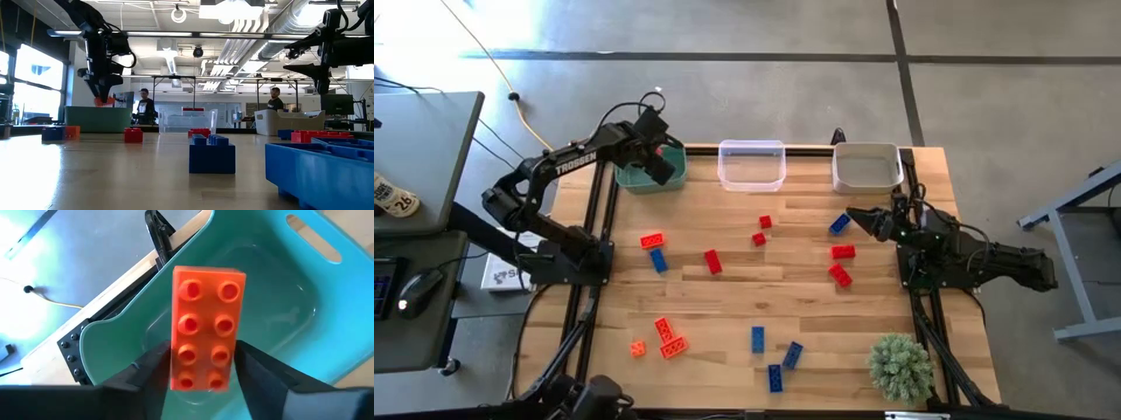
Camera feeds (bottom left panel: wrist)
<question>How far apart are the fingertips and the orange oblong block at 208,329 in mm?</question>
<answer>approximately 21 mm</answer>
